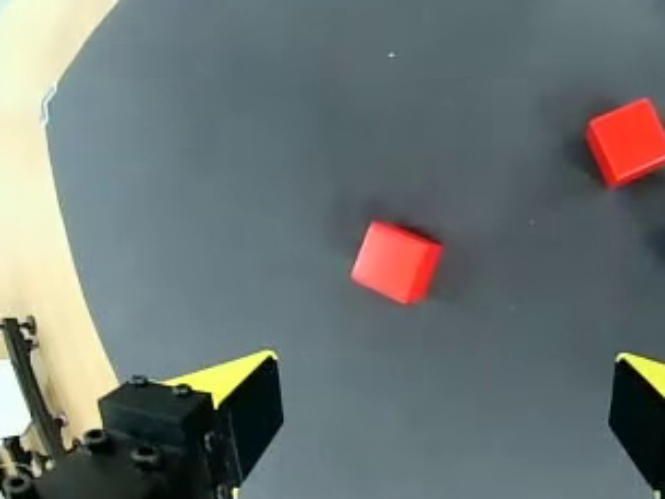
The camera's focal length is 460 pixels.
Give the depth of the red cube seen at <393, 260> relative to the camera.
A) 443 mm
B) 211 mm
B
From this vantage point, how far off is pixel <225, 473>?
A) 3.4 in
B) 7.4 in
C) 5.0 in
A
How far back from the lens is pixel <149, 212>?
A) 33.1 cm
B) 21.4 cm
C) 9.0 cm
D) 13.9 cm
A
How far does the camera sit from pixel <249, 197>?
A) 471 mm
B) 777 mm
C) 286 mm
C
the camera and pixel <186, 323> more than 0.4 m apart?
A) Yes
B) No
B
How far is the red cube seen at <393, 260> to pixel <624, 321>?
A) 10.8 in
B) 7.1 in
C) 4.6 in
C
